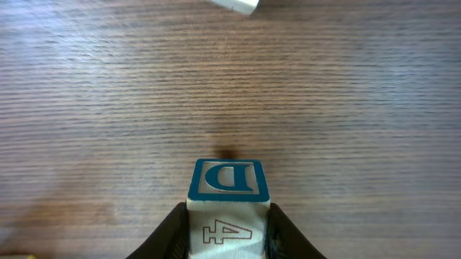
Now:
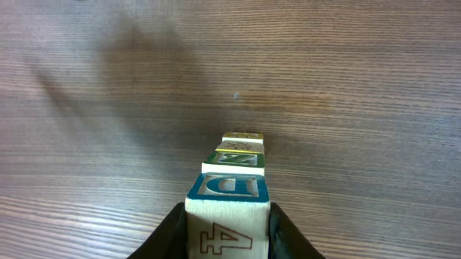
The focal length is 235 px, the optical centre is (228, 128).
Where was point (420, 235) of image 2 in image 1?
out of view
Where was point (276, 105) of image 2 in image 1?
[31, 219]
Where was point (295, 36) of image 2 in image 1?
[15, 115]
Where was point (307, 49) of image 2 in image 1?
[44, 136]
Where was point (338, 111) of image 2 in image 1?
[129, 221]
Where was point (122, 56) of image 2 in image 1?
out of view
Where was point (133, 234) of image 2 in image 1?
out of view
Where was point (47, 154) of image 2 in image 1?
out of view
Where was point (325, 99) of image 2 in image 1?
[103, 206]
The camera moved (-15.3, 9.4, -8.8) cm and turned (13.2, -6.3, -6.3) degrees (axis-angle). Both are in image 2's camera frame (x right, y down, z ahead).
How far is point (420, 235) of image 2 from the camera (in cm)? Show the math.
Same point in image 1: out of view, so can't triangulate
Depth by eye ≈ 21.8 cm
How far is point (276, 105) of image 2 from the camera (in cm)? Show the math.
Same point in image 1: (31, 219)
Lens distortion: small
With the camera's turn undone = (31, 219) rotated by (-13.2, 6.3, 6.3) degrees = (42, 254)
Disparity in x = 42 - 276 = -234 px
Pixels from centre = 42 - 228 = -186 px
Depth = (focal length × move right - pixels from centre × move ahead) / disparity = (235 × (-15.3) - (-186) × (-8.8)) / (-234) = (-3595.5 - 1636.8) / (-234) = -5232.3 / (-234) = 22.4 cm
